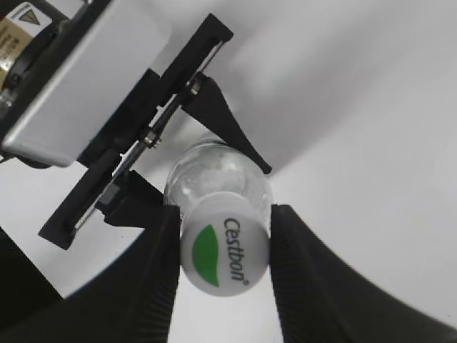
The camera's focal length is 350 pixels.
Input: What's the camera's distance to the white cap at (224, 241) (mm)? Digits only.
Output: 115
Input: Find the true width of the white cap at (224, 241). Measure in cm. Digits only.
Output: 2.9
